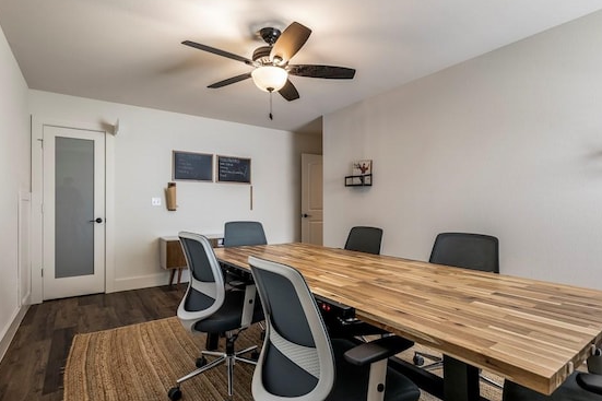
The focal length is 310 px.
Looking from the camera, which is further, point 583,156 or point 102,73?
point 102,73

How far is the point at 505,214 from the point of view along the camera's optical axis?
8.54 feet

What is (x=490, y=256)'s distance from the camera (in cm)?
194

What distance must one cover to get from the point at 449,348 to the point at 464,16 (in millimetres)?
2279

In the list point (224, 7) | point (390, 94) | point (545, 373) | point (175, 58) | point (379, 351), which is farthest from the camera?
point (390, 94)

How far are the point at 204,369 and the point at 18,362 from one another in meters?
1.45

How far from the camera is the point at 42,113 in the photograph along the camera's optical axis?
12.0 feet

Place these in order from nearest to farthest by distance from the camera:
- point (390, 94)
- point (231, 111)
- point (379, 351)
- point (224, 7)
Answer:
point (379, 351) → point (224, 7) → point (390, 94) → point (231, 111)

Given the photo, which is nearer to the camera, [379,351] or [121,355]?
[379,351]

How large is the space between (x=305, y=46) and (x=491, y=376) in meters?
2.76

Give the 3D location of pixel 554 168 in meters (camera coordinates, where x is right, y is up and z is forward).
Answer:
(1.90, 0.24, 2.31)

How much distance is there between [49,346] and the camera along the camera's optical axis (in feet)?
8.25

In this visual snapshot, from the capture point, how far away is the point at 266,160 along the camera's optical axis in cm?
529

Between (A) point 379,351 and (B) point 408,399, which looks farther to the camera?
(B) point 408,399

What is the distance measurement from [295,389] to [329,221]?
344 centimetres

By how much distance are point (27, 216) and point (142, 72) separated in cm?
200

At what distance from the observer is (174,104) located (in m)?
4.09

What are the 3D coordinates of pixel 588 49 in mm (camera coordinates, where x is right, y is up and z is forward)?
(2006, 1050, 2164)

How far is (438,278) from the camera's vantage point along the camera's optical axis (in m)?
1.58

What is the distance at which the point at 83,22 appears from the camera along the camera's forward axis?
89.7 inches

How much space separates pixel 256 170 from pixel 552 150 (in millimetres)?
3866

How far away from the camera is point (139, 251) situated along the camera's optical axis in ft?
13.8

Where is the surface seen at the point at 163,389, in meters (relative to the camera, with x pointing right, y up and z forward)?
(-0.84, -1.15, 1.91)
